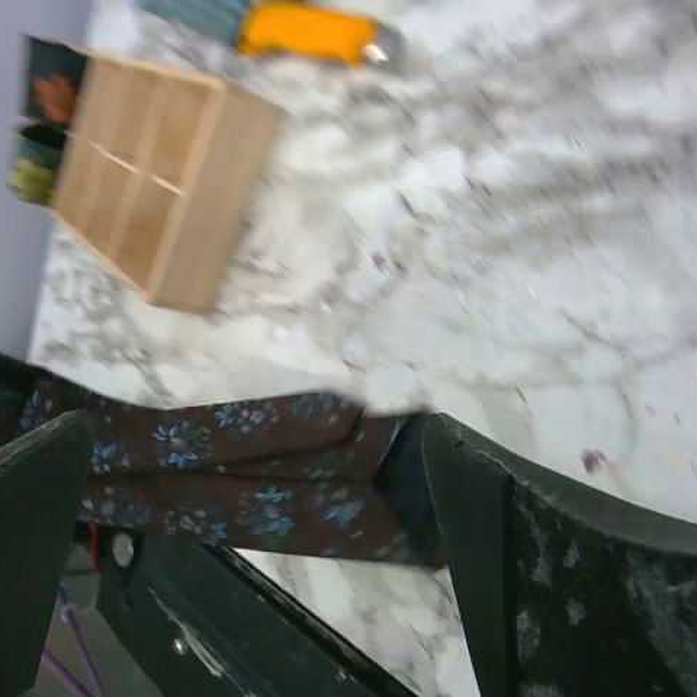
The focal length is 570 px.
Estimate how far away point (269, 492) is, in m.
0.347
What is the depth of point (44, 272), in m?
0.751
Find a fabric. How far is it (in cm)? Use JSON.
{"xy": [275, 472], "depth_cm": 34.7}
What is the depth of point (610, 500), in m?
0.088
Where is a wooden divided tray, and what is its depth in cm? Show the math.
Pixel: (167, 145)
Opposite edges: (135, 287), (189, 72)
Apparent size = √((189 − 135)² + (287 − 72)²) = 222 px
True size ≈ 15.7 cm
Distance from the camera = focal length × true size ÷ apparent size = 570 × 15.7 ÷ 222 = 40.3 cm
